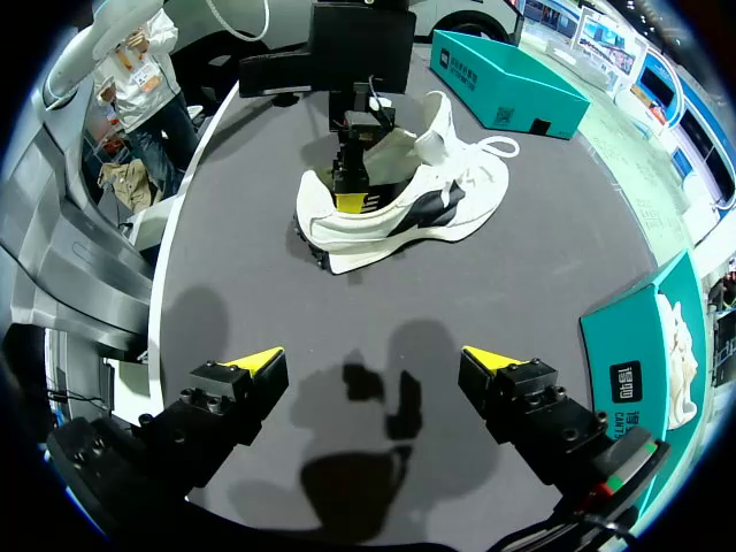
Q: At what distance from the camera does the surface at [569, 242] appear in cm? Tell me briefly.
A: Around 29.8 centimeters.
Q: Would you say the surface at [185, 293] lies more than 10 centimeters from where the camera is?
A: Yes
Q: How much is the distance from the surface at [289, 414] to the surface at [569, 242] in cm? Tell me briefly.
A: I get 46.3 centimeters.
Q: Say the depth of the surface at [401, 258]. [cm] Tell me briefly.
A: It's roughly 29.4 centimeters from the lens.
